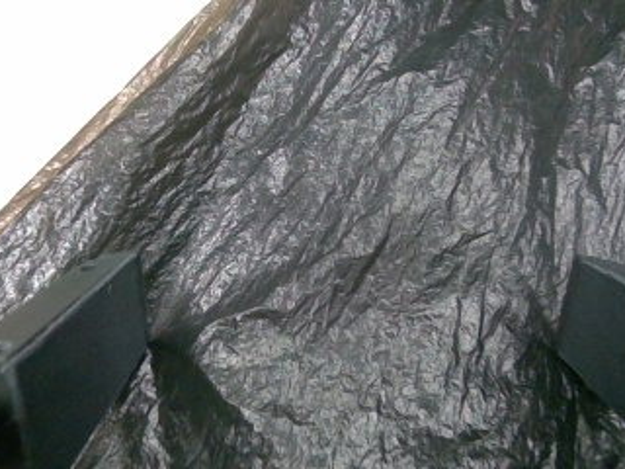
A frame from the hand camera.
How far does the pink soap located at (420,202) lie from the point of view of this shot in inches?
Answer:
Not in frame
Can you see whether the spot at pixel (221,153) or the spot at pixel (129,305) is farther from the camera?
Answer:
spot at pixel (221,153)
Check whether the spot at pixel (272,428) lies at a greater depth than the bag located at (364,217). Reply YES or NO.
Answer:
NO
